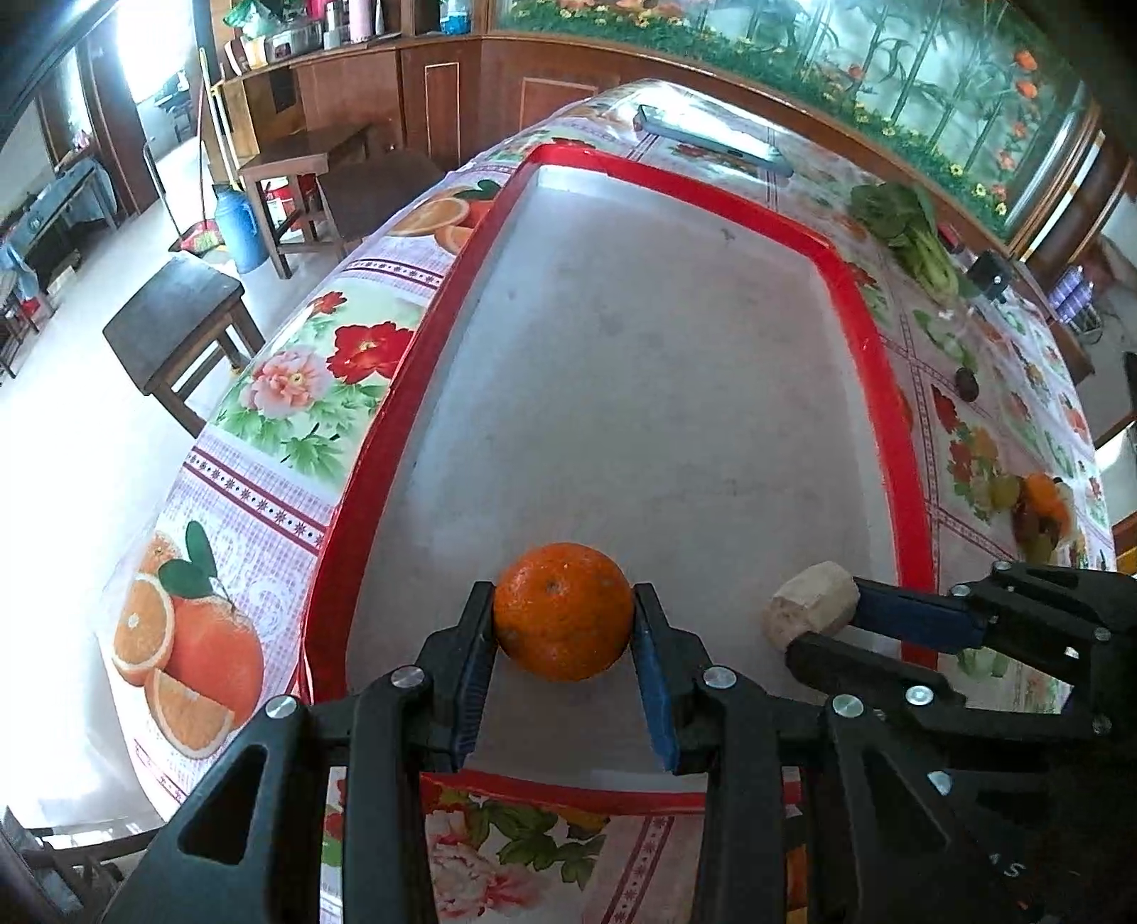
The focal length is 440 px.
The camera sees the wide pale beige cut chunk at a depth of 11.7 centimetres.
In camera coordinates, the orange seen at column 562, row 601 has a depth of 9.8 centimetres.
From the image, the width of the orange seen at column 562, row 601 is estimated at 3.5 centimetres.
